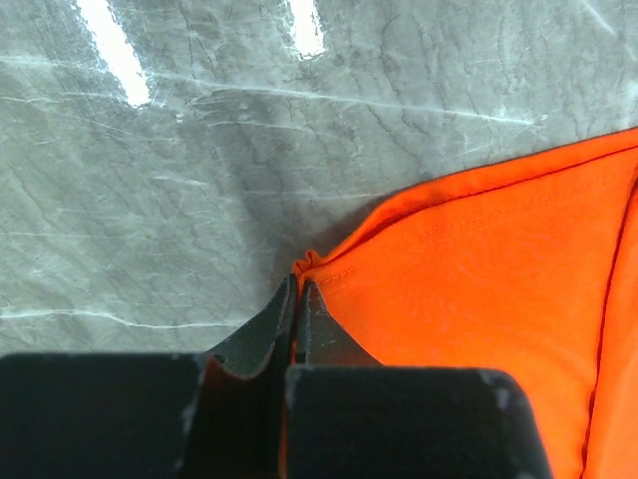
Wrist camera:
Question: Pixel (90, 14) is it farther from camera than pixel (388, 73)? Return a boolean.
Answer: false

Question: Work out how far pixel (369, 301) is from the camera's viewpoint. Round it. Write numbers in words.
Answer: eighteen centimetres

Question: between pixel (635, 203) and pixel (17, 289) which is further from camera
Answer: pixel (635, 203)

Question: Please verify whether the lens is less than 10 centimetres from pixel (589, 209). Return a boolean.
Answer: false

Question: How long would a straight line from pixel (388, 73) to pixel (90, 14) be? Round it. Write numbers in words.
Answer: nine centimetres

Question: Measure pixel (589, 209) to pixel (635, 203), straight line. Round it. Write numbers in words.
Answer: two centimetres

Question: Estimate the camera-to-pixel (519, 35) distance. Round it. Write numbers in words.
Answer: fourteen centimetres

